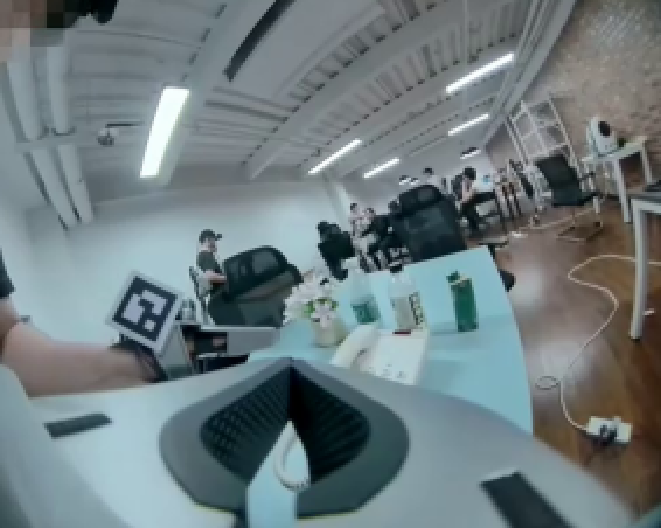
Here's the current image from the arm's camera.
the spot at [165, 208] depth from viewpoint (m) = 2.30
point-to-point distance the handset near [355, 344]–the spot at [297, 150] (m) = 4.27
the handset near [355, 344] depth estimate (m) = 0.40
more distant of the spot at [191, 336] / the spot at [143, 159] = spot at [143, 159]
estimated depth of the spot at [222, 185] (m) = 3.01
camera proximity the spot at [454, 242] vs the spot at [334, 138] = spot at [454, 242]
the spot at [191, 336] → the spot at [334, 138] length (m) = 4.74
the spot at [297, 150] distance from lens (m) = 3.82
